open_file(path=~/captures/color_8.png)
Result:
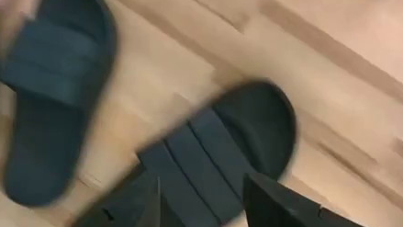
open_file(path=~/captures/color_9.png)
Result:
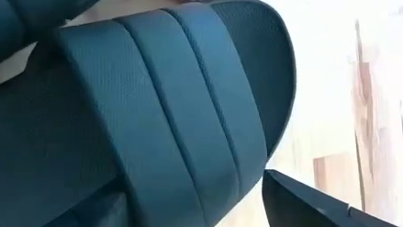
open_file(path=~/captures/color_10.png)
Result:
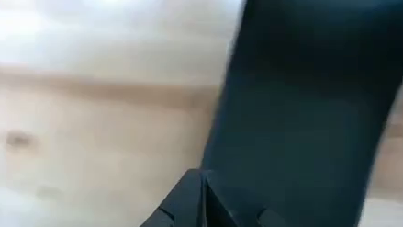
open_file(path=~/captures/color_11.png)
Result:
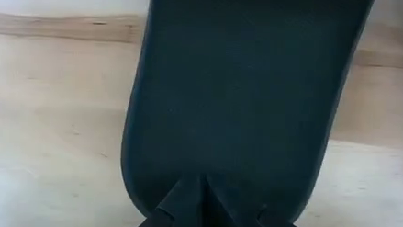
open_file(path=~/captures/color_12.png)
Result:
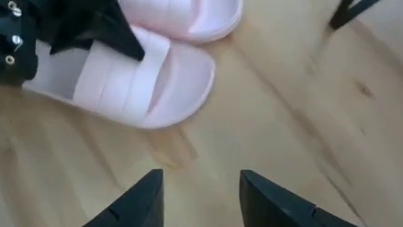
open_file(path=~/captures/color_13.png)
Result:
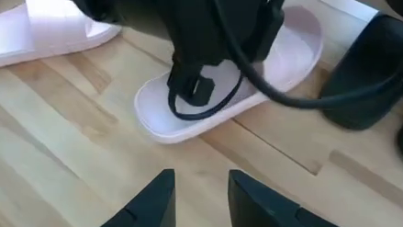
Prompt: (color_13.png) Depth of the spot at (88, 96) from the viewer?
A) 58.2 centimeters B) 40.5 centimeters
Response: B)

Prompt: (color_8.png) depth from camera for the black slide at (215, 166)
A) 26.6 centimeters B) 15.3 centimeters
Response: A)

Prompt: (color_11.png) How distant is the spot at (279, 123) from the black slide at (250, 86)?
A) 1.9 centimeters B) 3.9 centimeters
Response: A)

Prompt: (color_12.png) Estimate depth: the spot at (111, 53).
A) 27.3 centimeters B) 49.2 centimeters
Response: A)

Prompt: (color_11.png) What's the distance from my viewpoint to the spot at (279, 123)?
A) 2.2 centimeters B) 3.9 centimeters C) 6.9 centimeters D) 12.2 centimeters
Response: D)

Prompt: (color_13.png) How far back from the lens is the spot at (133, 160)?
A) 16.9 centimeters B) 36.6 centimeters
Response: B)

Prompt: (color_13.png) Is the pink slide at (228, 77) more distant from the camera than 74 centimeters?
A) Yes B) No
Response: B)

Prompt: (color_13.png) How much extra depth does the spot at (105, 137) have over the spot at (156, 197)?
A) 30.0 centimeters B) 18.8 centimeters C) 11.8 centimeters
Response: A)

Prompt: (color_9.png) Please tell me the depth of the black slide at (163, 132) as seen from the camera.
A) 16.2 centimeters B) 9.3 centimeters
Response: B)

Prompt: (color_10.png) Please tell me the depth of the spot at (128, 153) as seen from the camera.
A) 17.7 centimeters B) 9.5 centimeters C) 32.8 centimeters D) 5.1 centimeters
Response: A)

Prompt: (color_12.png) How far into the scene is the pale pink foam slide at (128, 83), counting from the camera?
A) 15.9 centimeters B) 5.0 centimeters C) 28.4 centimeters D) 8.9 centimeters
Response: C)

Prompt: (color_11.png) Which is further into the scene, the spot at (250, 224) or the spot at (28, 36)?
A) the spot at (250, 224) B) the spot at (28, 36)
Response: B)

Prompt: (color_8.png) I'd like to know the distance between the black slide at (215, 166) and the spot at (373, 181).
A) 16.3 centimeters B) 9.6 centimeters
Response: A)

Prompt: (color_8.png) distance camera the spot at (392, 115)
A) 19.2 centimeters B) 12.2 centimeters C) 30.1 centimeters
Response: C)

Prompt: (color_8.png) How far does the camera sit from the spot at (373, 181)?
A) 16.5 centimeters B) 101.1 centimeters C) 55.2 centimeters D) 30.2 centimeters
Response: D)

